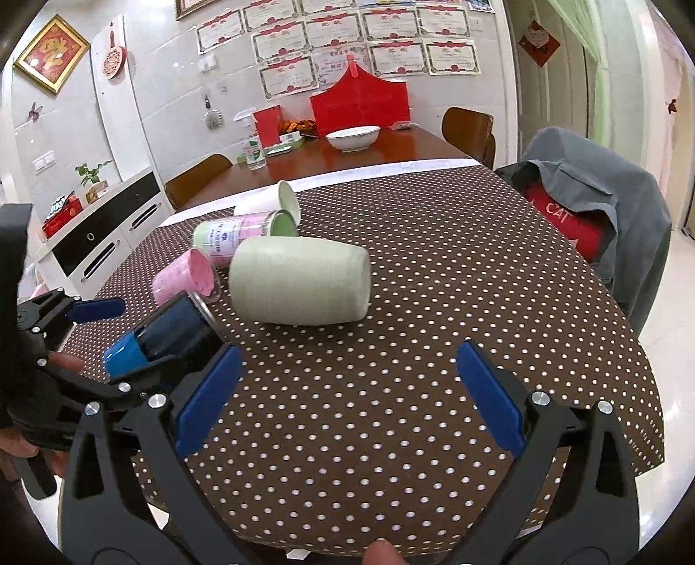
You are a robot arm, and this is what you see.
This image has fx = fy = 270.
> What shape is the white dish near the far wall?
It is a round, open bowl.
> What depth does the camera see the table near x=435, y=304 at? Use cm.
23.1 centimetres.
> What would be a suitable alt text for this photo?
A black gripper with blue pads reaches over a polka-dot tablecloth where several cup-like containers lie on their sides.
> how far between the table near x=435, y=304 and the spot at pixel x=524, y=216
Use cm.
21.5 centimetres.
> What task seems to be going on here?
Handling cups that are lying on their sides
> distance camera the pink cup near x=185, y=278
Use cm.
25.0 centimetres.
